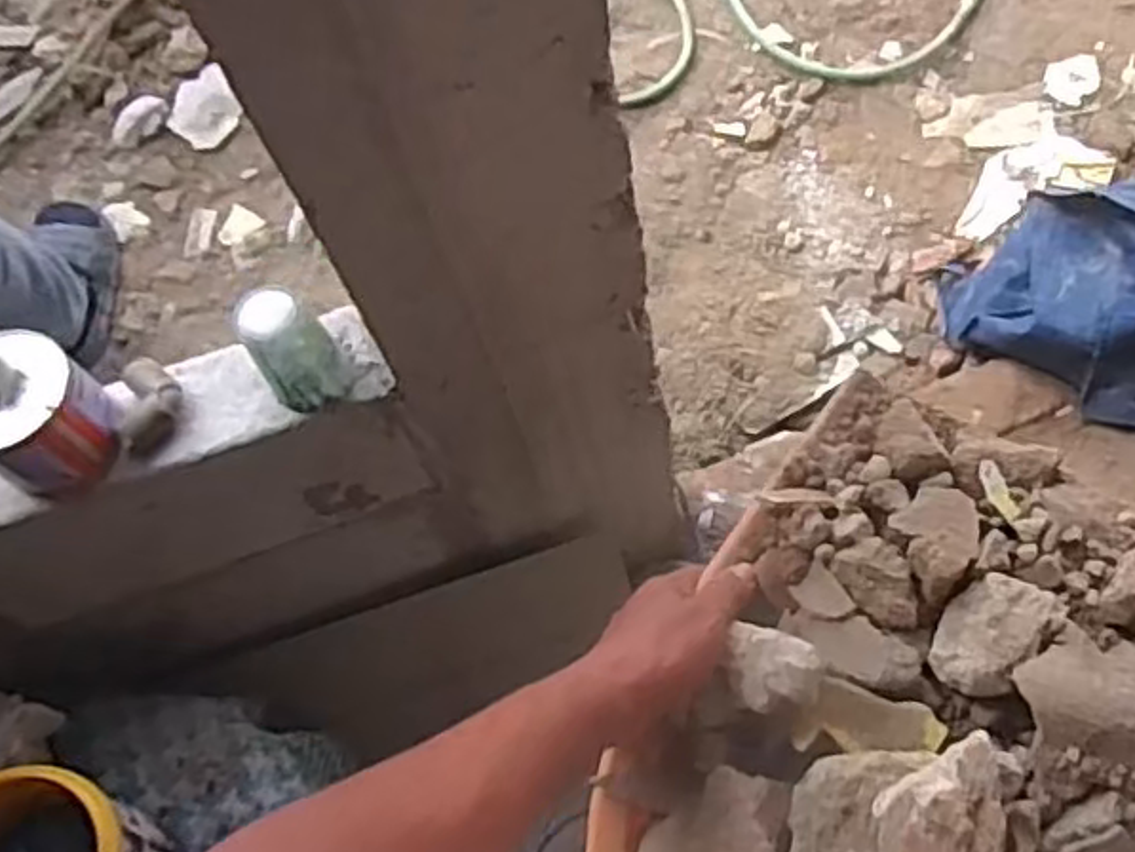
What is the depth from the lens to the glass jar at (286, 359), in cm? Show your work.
Edge pixels: (254, 291), (329, 406)
Actual span across the line of sight ≈ 10.8 cm
Span in pixels = sqrt((329 - 254)^2 + (406 - 291)^2) = 137 px
Focal length ≈ 1110 px
Distance from the camera = focal length * actual span / span in pixels = 1110 * 10.8 / 137 = 87.5 cm
